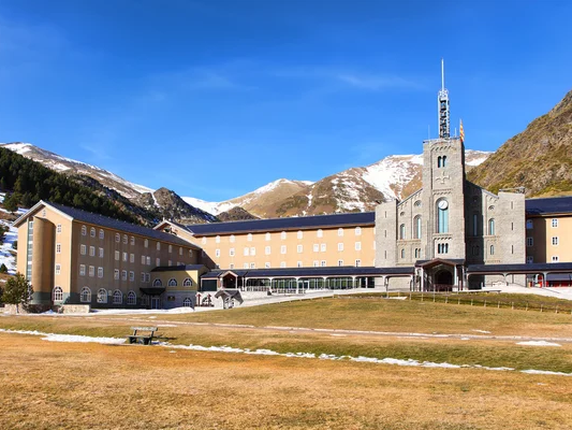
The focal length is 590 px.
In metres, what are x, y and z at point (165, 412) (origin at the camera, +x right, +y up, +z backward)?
(-3.64, -5.97, -17.80)

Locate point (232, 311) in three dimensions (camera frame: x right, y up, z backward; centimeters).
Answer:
(-657, -1177, -7192)

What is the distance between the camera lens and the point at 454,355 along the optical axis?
108 feet

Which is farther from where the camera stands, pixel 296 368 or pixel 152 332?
pixel 152 332

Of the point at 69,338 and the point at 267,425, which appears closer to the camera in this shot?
the point at 267,425

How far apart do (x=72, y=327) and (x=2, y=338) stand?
792 centimetres

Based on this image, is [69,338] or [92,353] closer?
[92,353]

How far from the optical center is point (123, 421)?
1645 cm

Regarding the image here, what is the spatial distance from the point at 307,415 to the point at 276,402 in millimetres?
2118

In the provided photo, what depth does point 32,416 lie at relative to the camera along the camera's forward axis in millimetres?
16760

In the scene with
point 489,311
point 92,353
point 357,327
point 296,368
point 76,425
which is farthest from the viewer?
point 489,311

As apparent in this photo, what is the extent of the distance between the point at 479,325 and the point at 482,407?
114ft

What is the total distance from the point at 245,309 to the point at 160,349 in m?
36.0

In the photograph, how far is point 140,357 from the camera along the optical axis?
33069 mm

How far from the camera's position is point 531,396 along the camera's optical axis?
21194 millimetres

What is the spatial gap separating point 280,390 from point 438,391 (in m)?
5.93

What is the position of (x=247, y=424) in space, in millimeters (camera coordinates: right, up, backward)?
(-1083, -5858, -16480)

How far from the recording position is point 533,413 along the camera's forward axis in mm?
18129

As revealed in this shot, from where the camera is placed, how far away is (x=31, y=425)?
15.9 meters

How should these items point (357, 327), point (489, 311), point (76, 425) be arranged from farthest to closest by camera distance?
1. point (489, 311)
2. point (357, 327)
3. point (76, 425)

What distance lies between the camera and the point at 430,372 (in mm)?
27657

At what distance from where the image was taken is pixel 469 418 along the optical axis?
57.3 ft

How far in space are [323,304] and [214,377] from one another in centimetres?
4717
